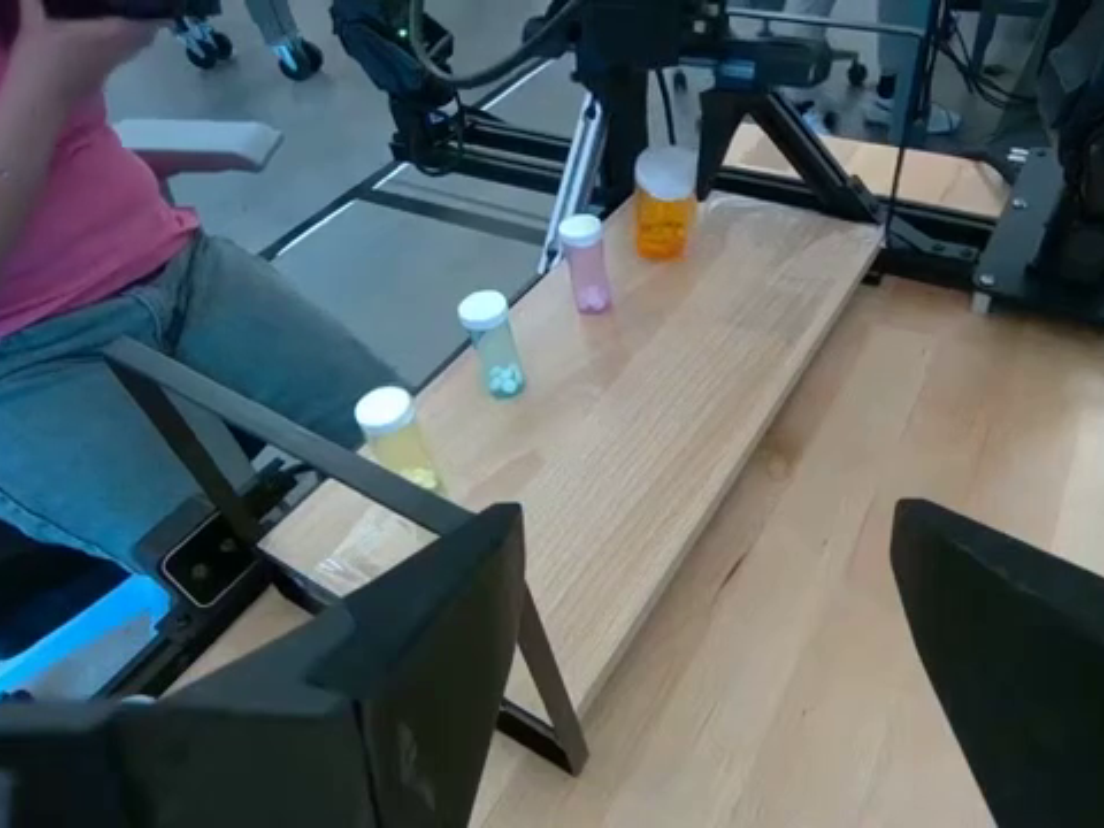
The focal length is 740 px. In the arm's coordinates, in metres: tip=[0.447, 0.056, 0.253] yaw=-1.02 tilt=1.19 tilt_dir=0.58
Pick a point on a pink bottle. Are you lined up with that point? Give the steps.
Pink bottle: pixel (587, 261)
Spot straight below the gripper: below the picture
Offset right in the picture ≈ -0.068 m
Offset up in the picture ≈ 0.339 m
Picture right, in the arm's axes = (cos(yaw), sin(yaw)) = (cos(-1.02), sin(-1.02)) = (0.523, -0.852)
Picture up, in the arm's axes = (-sin(yaw), cos(yaw)) = (0.852, 0.523)
Move = offset right × picture right + offset up × picture up = -0.068 × (0.523, -0.852) + 0.339 × (0.852, 0.523) = (0.253, 0.235) m
New position = tip + move = (0.447, 0.056) + (0.253, 0.235) = (0.700, 0.291) m
Length of the move = √(0.253² + 0.235²) = 0.345 m
Lined up (within 0.02 m)? 0.345 ≥ 0.02, so no
